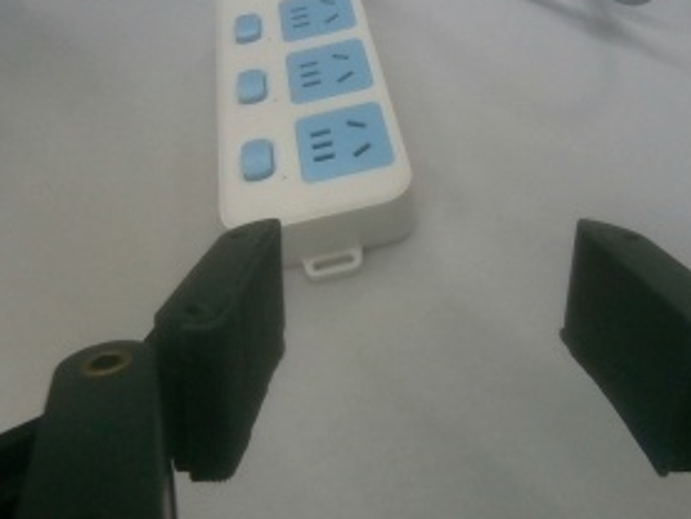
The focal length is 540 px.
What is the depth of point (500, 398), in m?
0.175
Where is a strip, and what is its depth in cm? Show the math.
Pixel: (309, 103)
Edges: (216, 123), (392, 112)
Span in the image = sqrt((392 - 216)**2 + (123 - 112)**2) = 176 px
Actual span ~ 7.2 cm
Distance from the camera = focal length * actual span / span in the image = 540 * 7.2 / 176 = 22.1 cm
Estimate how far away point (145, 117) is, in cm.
27.0
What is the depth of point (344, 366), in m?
0.187
